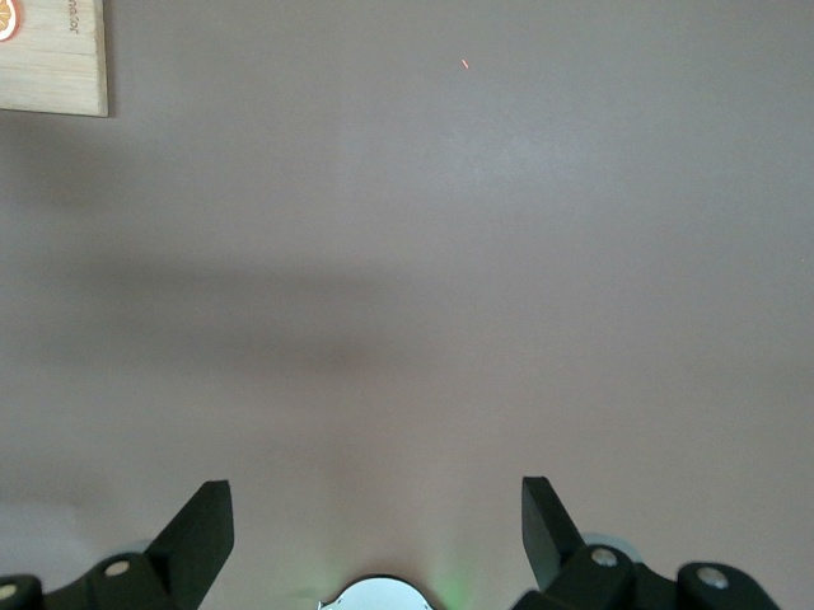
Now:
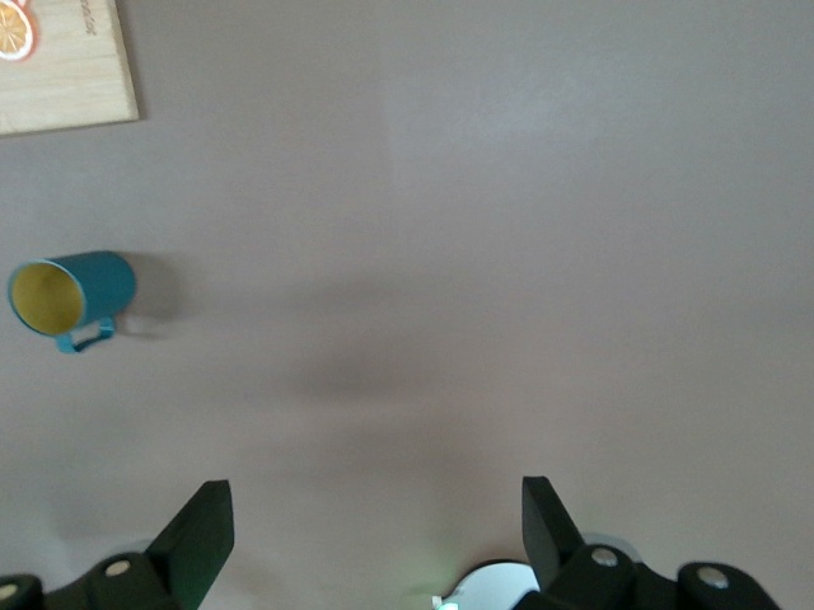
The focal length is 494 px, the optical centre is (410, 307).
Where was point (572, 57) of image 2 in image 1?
[509, 137]
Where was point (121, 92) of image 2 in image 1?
[94, 89]
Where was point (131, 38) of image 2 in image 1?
[112, 42]
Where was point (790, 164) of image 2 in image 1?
[678, 263]
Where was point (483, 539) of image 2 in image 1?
[370, 553]
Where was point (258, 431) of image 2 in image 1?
[174, 422]
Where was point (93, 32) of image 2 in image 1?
[76, 30]
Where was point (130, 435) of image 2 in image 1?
[47, 408]
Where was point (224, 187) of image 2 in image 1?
[178, 193]
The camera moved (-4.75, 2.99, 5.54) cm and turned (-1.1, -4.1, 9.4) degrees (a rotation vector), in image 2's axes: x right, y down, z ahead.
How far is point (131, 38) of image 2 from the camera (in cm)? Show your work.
Match in image 1: (112, 42)
Lens distortion: small
Corrected for the turn = (112, 42) rotated by (1.1, 4.1, -9.4) degrees = (118, 89)
Shift in y = 89 - 38 = 51 px
Pixels from centre = 89 - 307 = -218 px
Depth = (focal length * move down - pixels from centre * move ahead) / shift = (494 * 2.99 - (-218) * 5.54) / 51 = (1477.06 - (-1207.72)) / 51 = 2684.78 / 51 = 52.6 cm
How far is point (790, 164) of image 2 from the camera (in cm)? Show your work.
Match in image 1: (678, 263)
Lens distortion: small
Corrected for the turn = (678, 263) rotated by (1.1, 4.1, -9.4) degrees = (714, 203)
Shift in x = 714 - 790 = -76 px
Pixels from centre = 714 - 410 = 304 px
Depth = (focal length * move right - pixels from centre * move ahead) / shift = (494 * (-4.75) - 304 * 5.54) / (-76) = (-2346.5 - 1684.16) / (-76) = -4030.66 / (-76) = 53.0 cm
